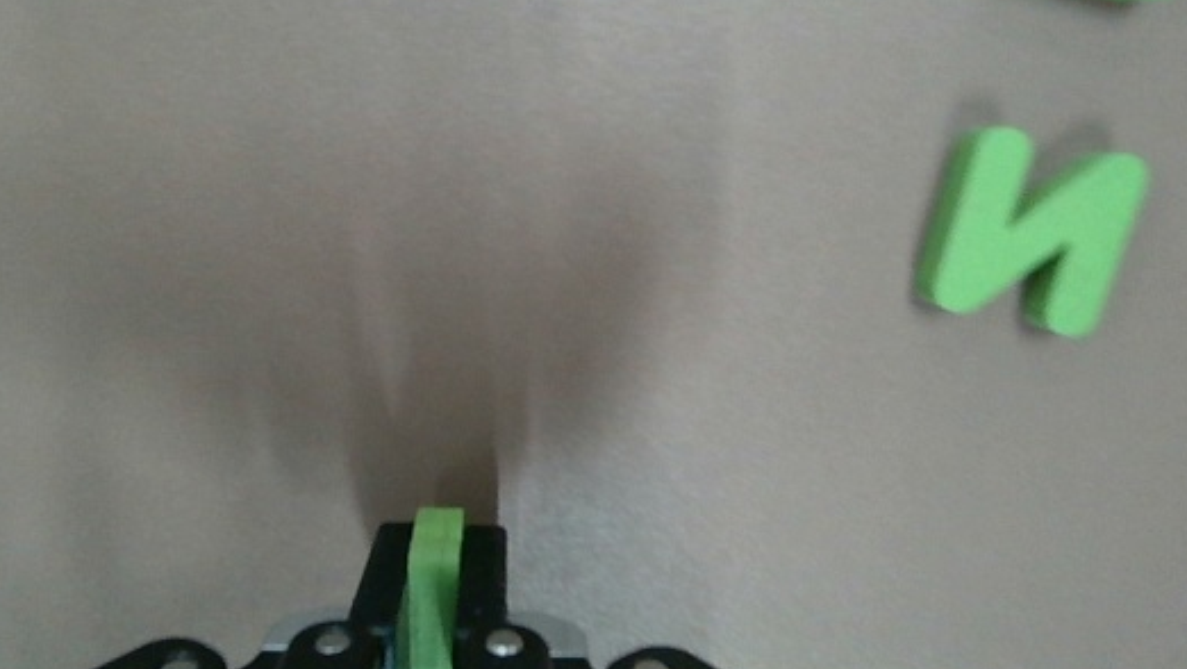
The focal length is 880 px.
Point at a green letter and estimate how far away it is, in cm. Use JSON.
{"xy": [1063, 237], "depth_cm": 14.9}
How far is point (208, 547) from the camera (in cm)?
16.3
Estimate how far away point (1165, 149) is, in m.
0.154
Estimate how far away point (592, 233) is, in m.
0.153
